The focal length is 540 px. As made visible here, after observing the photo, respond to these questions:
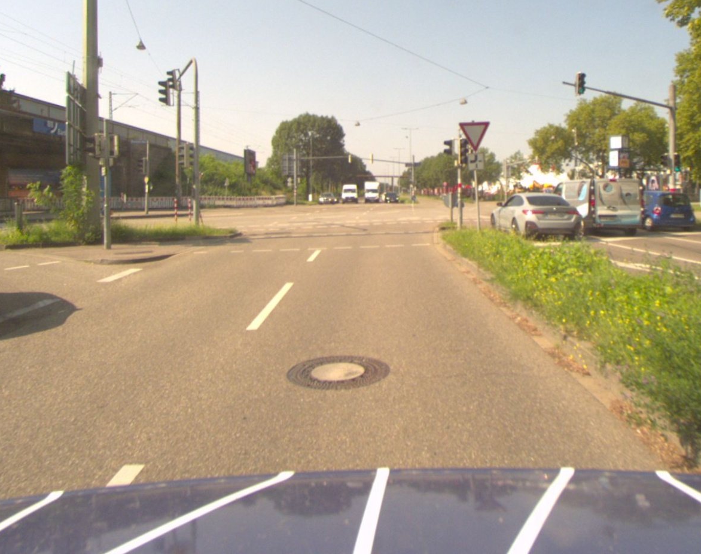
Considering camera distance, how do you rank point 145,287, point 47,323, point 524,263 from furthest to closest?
point 145,287 → point 524,263 → point 47,323

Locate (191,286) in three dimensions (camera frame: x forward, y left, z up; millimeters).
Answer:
(9932, 2781, -111)

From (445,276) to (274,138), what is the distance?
7222 centimetres

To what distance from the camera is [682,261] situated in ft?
39.0

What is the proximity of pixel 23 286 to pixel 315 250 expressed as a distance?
6.74m

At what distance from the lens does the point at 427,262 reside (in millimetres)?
12005

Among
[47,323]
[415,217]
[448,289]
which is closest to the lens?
[47,323]

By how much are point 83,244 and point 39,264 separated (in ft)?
9.31

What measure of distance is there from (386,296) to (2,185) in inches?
1809

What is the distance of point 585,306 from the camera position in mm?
5580

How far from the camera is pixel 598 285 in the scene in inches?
262

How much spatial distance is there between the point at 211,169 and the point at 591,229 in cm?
4530

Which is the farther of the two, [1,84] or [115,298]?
[1,84]

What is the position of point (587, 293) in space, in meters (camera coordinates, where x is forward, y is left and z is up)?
(5.98, -2.64, -0.17)

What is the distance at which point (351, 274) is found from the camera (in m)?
10.7

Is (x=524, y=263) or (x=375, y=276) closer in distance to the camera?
(x=524, y=263)

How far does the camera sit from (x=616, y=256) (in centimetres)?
1293

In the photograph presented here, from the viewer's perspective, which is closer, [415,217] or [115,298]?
[115,298]

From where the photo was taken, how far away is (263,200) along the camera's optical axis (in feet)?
183

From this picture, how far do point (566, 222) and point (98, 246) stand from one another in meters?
13.4

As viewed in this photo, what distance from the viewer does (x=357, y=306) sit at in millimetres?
7834

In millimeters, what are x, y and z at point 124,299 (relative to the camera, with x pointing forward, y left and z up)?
(8945, 3525, -300)

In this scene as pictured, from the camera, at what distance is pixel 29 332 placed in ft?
23.6
